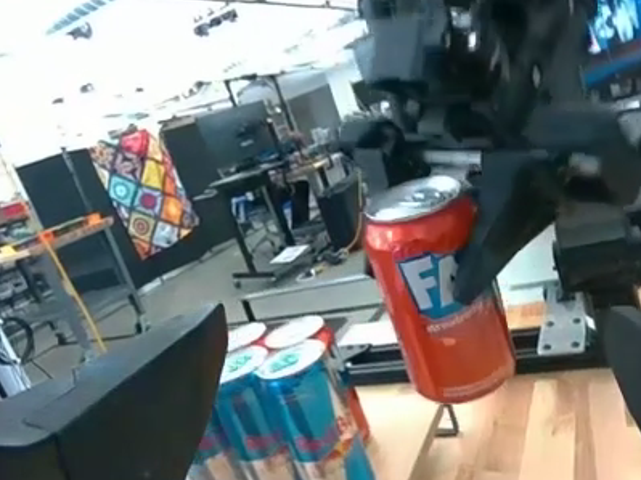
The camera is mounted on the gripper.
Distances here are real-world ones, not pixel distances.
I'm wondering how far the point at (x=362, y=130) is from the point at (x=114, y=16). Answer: The point at (x=362, y=130) lies at a distance from the point at (x=114, y=16) of about 572.3 centimetres.
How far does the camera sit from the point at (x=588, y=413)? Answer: The point at (x=588, y=413) has a depth from the camera of 46.6 centimetres.
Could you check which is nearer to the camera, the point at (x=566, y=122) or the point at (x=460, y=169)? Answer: Of the point at (x=460, y=169) and the point at (x=566, y=122), the one nearer the lens is the point at (x=566, y=122).
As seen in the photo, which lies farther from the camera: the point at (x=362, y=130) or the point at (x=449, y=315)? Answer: Given the point at (x=362, y=130) and the point at (x=449, y=315), the farther one from the lens is the point at (x=362, y=130).
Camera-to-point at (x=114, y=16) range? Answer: In this image, the depth of the point at (x=114, y=16) is roughly 524.7 centimetres.
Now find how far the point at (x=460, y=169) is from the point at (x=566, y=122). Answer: The point at (x=460, y=169) lies at a distance from the point at (x=566, y=122) of about 7.6 centimetres.
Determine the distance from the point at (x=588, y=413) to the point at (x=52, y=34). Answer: From the point at (x=588, y=413) to the point at (x=52, y=34) it is 581.0 centimetres.
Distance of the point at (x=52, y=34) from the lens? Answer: The point at (x=52, y=34) is at a depth of 512.1 centimetres.
